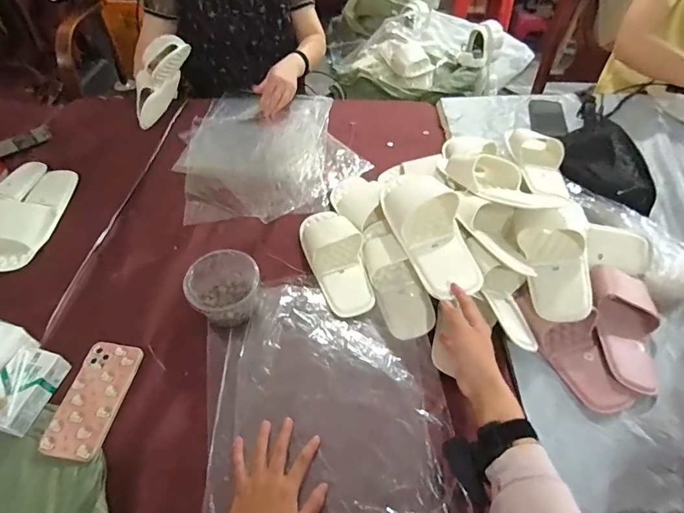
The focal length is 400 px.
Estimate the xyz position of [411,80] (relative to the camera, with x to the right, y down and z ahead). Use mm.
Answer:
(196, -500, 1152)

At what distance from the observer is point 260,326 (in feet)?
2.028

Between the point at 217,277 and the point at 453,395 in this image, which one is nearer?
the point at 453,395

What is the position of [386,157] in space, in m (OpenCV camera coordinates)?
(0.100, -0.225, 0.926)

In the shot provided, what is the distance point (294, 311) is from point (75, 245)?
442 mm

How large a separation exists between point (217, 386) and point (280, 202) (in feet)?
1.249

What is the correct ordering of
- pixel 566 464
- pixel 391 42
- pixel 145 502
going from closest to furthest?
pixel 145 502 < pixel 566 464 < pixel 391 42

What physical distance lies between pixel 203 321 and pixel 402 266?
34.0 cm

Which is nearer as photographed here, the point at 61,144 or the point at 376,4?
the point at 61,144

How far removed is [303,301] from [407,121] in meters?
0.564

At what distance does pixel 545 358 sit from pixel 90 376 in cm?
67.3

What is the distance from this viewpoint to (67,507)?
471 millimetres

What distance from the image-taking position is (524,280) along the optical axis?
2.196 ft

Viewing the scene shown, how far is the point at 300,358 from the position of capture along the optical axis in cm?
60.4

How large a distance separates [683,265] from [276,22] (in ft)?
3.405

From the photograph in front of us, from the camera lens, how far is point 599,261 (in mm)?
671

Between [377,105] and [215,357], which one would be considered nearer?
[215,357]

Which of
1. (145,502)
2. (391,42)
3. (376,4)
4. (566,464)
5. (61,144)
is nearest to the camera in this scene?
(145,502)

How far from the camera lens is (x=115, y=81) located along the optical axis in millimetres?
2059

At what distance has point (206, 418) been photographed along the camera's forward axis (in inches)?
21.59

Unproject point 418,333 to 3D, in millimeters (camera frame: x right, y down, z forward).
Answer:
(119, 119, 634)

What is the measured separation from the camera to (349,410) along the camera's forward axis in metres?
0.570

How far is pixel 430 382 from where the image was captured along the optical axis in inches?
23.19
